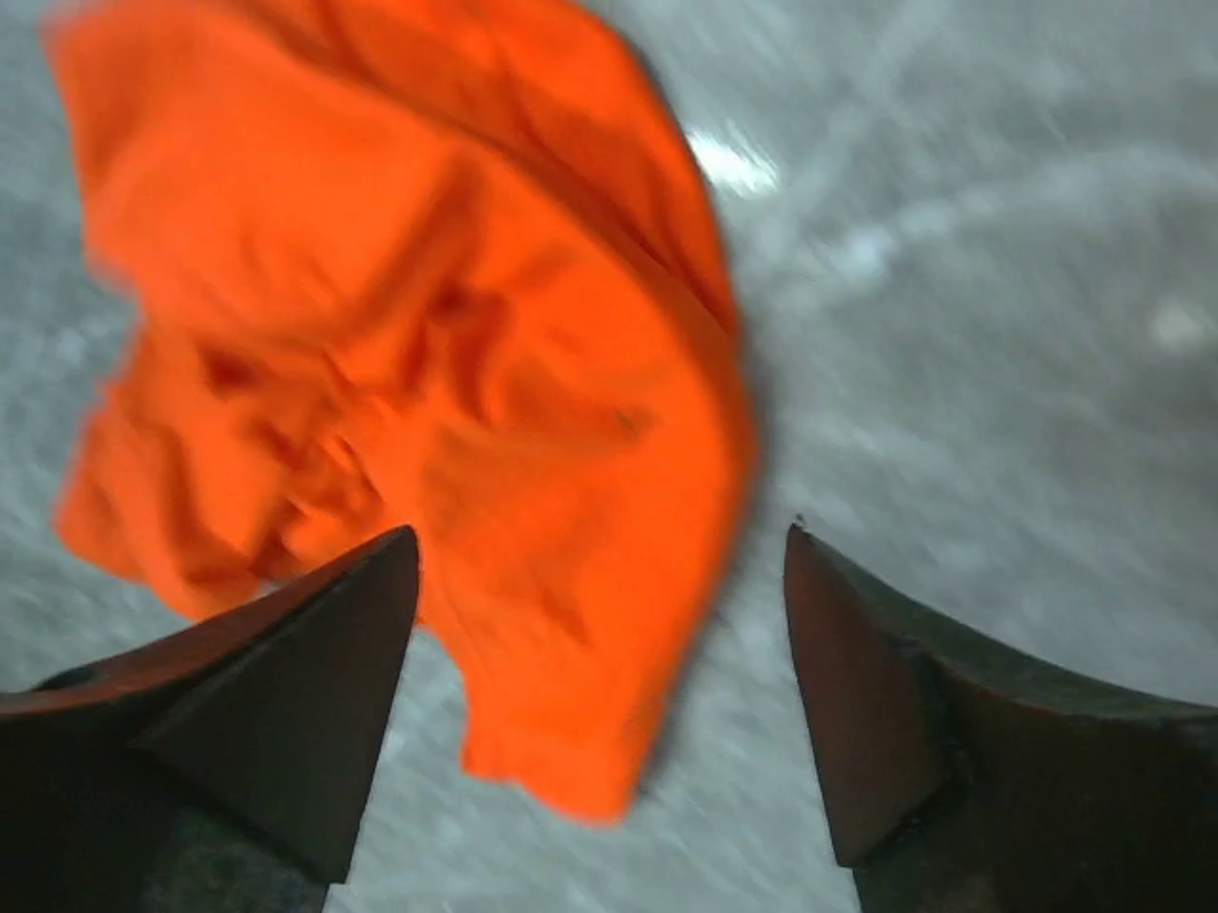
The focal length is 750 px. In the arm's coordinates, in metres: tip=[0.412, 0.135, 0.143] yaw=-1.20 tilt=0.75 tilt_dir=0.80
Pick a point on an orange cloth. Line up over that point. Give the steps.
Orange cloth: pixel (408, 229)
Where the gripper would land: (721, 451)
Offset right in the picture ≈ -0.094 m
Offset up in the picture ≈ 0.070 m
Picture right, in the arm's axes = (cos(yaw), sin(yaw)) = (cos(-1.20), sin(-1.20)) = (0.362, -0.932)
Picture up, in the arm's axes = (-sin(yaw), cos(yaw)) = (0.932, 0.362)
Move = offset right × picture right + offset up × picture up = -0.094 × (0.362, -0.932) + 0.070 × (0.932, 0.362) = (0.031, 0.113) m
Target = tip + move = (0.412, 0.135) + (0.031, 0.113) = (0.443, 0.248) m
Distance to move = √(0.031² + 0.113²) = 0.117 m
Already lined up (within 0.02 m)? 0.117 ≥ 0.02, so no
